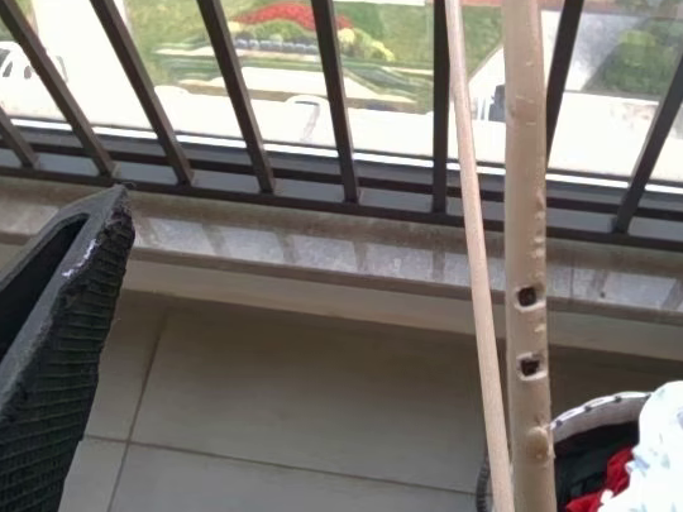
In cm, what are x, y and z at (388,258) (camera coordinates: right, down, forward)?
(7.1, 0.4, 123.4)

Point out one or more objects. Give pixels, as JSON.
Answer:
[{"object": "cream wire hanger", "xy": [523, 202]}]

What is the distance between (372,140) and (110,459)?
2.380ft

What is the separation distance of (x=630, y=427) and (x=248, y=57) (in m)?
0.695

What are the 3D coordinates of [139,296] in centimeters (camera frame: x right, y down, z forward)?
(-36.5, 7.3, 150.3)

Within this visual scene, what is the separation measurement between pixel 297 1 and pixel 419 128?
271 millimetres

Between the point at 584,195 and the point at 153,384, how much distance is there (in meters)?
0.808

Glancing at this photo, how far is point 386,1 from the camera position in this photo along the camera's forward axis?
0.888 meters

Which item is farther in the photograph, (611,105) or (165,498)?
(165,498)

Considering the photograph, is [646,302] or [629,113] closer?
[629,113]

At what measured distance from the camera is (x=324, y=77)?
3.258ft

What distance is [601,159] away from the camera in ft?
3.571

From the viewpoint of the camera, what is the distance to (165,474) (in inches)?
55.34

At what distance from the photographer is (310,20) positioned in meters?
0.943

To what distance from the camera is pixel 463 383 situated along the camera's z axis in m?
1.401

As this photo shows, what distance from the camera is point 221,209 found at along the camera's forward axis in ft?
4.247

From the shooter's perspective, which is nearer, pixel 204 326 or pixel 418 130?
pixel 418 130

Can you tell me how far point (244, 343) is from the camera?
1476mm
